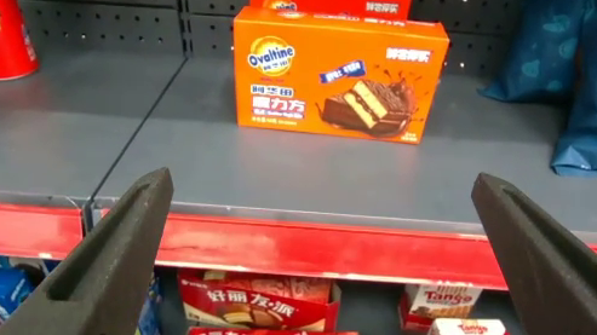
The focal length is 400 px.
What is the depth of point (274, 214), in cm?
26.9
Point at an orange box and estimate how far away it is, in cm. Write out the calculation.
Location: (338, 73)
Edges: (236, 67), (437, 84)
Span in pixels = sqrt((437 - 236)^2 + (84 - 67)^2) = 202 px
Actual span: about 15.6 cm
Depth = focal length * actual span / span in pixels = 400 * 15.6 / 202 = 30.9 cm
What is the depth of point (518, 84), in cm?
40.0
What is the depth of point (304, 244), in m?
0.274
